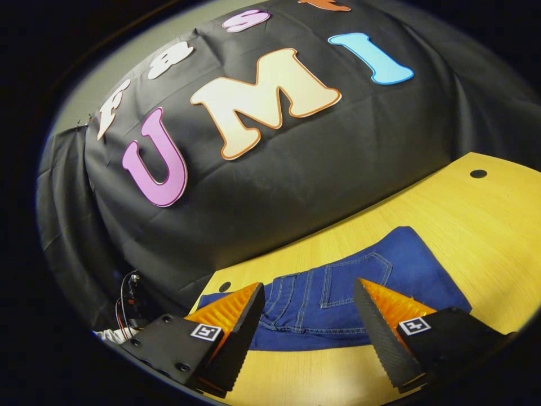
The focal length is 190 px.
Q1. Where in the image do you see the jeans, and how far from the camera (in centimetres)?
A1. (334, 299), 24cm

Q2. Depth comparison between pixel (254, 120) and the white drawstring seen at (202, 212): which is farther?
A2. No white drawstring in view.

